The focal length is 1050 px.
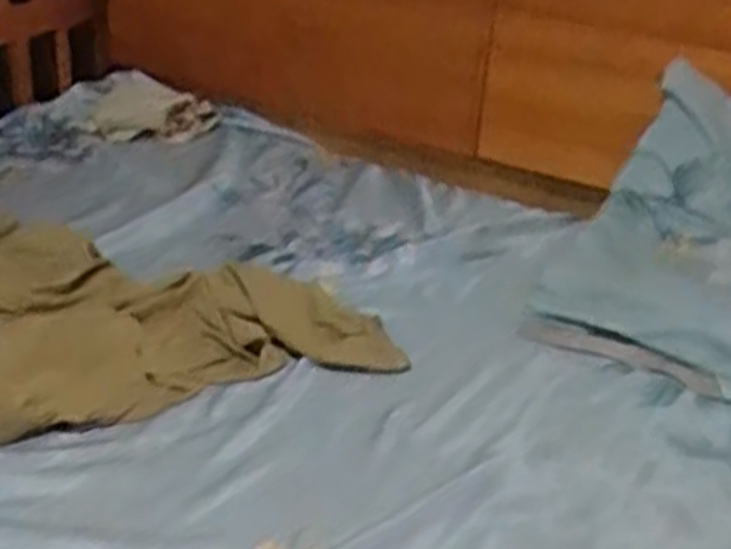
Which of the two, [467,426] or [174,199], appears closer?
[467,426]

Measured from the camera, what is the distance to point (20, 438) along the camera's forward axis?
1.031m

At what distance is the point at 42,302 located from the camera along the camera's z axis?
1.266 metres

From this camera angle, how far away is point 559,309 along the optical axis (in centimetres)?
133.5

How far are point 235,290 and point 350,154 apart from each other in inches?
23.02

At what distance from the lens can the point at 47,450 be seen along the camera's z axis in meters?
1.027

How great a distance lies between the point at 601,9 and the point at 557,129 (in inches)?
8.04

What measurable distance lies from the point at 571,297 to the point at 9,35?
113.5cm

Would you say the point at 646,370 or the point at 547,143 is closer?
the point at 646,370

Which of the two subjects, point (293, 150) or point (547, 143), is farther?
point (293, 150)

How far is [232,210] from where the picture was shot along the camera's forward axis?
1574mm

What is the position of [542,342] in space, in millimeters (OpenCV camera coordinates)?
(216, 83, 1272)

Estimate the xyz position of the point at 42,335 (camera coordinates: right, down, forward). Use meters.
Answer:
(-0.343, 0.065, 1.127)

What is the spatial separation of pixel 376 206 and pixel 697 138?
0.475 m

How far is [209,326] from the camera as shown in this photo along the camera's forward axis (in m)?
1.174

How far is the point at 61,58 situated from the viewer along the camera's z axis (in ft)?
6.541

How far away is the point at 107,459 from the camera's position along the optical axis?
1.028 meters

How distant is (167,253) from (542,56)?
0.604m

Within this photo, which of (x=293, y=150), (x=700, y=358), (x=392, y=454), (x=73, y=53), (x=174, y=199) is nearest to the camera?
(x=392, y=454)

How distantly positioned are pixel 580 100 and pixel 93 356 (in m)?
0.816

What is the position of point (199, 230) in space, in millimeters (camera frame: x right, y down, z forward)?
(-236, -62, 1502)

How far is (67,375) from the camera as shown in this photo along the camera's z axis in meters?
1.120

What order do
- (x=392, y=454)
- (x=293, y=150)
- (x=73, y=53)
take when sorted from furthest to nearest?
1. (x=73, y=53)
2. (x=293, y=150)
3. (x=392, y=454)
